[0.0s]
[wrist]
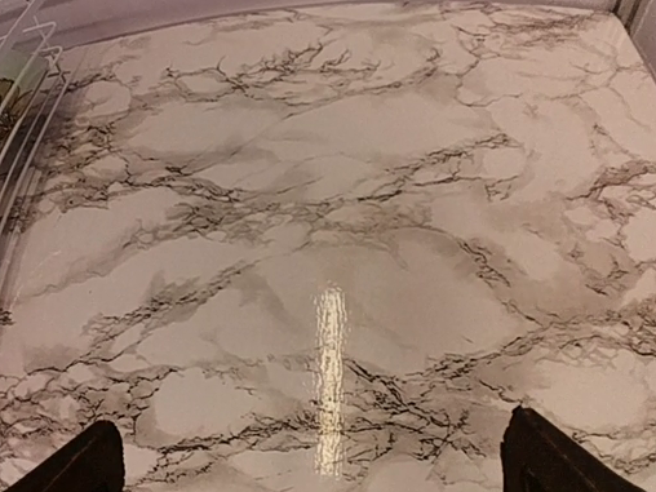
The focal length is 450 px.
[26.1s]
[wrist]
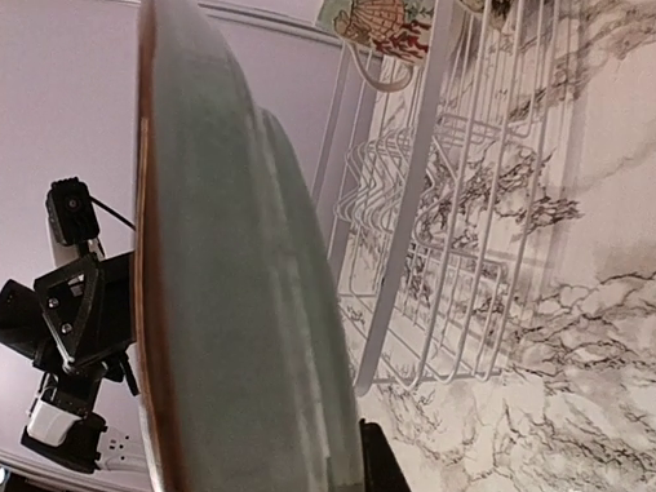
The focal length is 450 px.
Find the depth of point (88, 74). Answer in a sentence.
It's about 0.740 m away.
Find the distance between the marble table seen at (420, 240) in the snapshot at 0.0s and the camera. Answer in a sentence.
It's 0.281 m away.
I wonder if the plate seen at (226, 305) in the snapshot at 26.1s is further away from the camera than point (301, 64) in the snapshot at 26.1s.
No.
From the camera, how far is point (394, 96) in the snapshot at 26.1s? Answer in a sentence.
Point (394, 96) in the snapshot at 26.1s sits about 0.668 m away.
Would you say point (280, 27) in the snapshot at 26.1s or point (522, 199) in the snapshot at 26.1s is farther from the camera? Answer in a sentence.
Point (280, 27) in the snapshot at 26.1s is further.
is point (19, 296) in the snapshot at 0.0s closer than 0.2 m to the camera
No.
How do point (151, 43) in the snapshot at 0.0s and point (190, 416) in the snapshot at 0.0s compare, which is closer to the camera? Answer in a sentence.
That's point (190, 416) in the snapshot at 0.0s.
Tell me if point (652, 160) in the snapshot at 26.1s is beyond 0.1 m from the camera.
Yes.
